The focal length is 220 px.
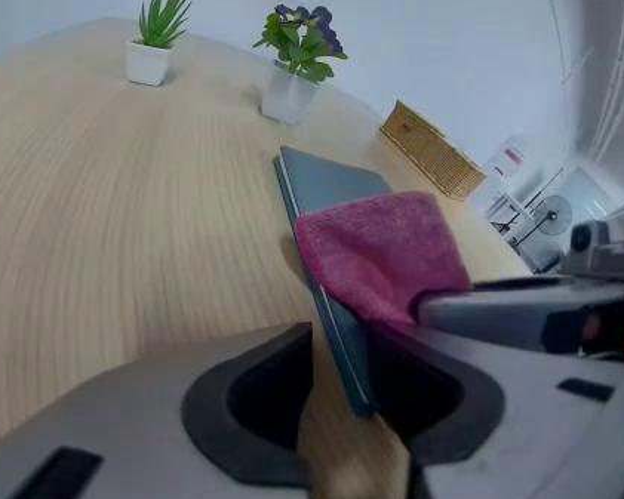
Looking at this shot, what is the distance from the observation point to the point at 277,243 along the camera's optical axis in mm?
153

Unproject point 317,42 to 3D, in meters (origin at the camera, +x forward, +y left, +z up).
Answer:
(0.185, -0.002, 0.232)

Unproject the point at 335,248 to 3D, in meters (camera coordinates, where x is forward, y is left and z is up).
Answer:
(0.116, -0.012, 0.001)

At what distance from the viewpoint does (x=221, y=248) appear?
0.430 ft

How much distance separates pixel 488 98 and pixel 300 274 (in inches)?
71.32

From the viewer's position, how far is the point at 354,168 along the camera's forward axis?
251 millimetres

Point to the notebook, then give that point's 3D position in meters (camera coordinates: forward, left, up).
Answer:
(331, 187), at (0.202, -0.018, 0.058)

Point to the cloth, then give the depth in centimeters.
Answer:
(378, 252), 11.1 centimeters

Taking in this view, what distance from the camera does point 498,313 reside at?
0.077m

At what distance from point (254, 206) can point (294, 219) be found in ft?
0.104

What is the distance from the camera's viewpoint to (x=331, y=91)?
2.150 feet

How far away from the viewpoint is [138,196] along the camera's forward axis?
12.1 centimetres

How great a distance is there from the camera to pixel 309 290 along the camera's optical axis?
0.463ft

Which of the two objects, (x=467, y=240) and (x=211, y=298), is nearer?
(x=211, y=298)

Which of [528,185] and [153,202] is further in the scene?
[528,185]

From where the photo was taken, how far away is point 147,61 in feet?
0.536

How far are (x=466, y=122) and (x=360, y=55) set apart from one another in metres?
0.991

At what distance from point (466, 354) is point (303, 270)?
0.348ft

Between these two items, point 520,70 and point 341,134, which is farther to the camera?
point 520,70
